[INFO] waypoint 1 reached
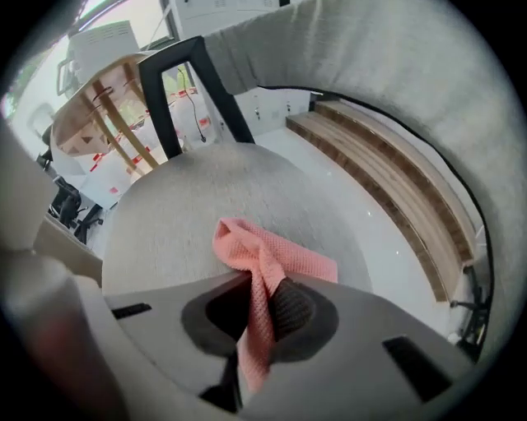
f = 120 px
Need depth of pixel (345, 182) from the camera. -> I'd say 67.5cm.
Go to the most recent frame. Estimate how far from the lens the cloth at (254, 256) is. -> Around 10.6cm.
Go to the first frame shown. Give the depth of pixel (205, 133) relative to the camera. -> I'd estimate 92.6cm.
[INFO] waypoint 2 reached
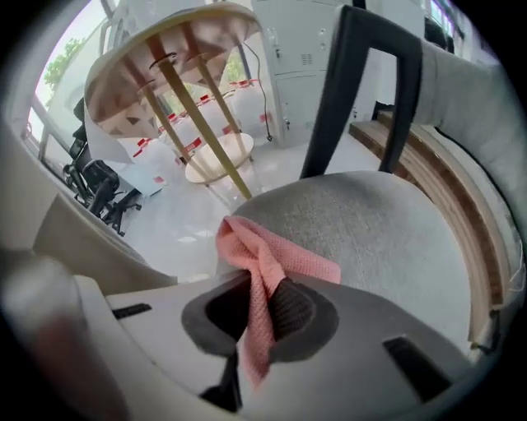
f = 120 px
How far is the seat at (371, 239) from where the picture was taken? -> The seat at (371, 239) sits about 9.9cm away.
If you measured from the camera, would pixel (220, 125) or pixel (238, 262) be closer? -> I'd say pixel (238, 262).
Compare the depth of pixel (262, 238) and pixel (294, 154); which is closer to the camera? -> The closer one is pixel (262, 238).
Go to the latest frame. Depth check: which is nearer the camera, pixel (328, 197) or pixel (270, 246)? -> Going with pixel (270, 246).
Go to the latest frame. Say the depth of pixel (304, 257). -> Around 10.4cm.
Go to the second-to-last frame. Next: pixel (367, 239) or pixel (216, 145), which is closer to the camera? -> Pixel (216, 145) sits closer.
